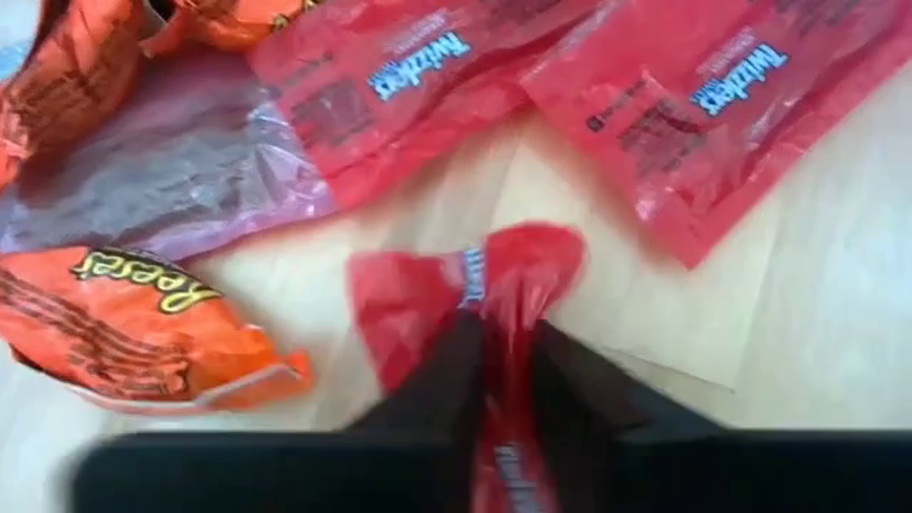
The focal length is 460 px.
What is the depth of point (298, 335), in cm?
9.5
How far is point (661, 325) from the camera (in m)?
0.094
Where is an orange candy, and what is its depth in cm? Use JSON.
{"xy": [116, 322], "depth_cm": 9.1}
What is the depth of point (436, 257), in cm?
9.6
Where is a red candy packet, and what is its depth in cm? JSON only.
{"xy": [432, 289], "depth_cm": 9.4}
